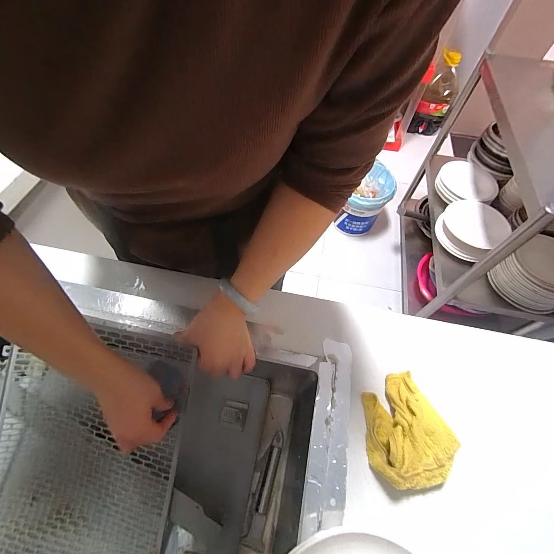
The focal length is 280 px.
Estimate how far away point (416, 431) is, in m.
0.332
